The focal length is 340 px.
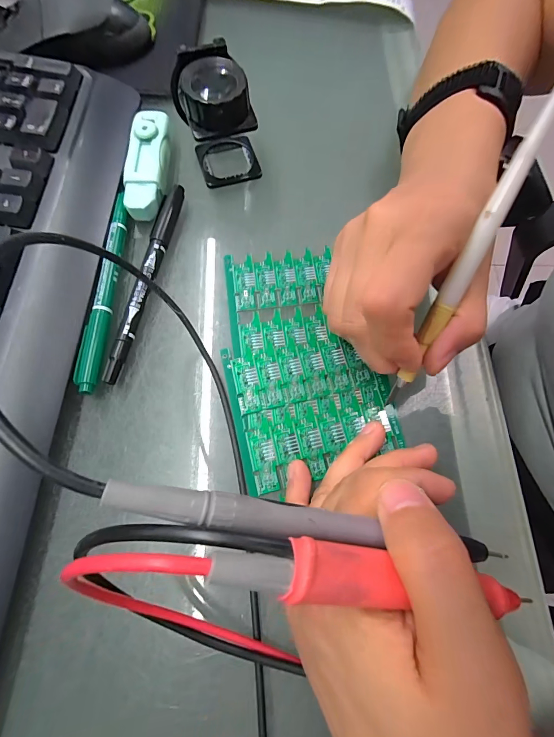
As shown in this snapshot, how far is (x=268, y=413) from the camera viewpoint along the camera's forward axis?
0.186m

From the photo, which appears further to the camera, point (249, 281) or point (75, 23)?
point (75, 23)

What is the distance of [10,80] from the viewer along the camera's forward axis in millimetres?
247

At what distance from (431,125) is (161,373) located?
0.703 ft

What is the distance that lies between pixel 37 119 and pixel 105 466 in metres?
0.222

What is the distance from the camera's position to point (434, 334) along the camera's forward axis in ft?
0.515

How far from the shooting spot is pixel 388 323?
0.134m

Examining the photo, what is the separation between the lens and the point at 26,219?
215 mm

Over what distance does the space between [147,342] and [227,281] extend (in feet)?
0.203

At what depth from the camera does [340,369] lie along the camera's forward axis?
19.4 centimetres

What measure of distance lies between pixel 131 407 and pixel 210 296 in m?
0.083

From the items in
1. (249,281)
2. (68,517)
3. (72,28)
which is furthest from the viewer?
(72,28)

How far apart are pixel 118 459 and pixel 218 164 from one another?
222 mm

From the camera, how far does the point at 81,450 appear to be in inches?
7.25

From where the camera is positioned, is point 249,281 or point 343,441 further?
point 249,281

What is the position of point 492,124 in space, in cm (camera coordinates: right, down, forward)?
(11.8, -13.2, 18.7)

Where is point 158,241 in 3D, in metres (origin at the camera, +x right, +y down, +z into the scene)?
(-0.073, -0.077, 0.224)

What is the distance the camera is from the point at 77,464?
18.0 cm

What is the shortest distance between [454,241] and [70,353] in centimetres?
20.0

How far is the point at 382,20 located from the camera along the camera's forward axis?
12.56 inches

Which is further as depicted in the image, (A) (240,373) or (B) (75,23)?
(B) (75,23)

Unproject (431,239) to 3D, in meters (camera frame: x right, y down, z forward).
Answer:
(0.061, -0.050, 0.132)

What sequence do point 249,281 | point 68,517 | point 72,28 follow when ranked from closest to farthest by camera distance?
1. point 68,517
2. point 249,281
3. point 72,28
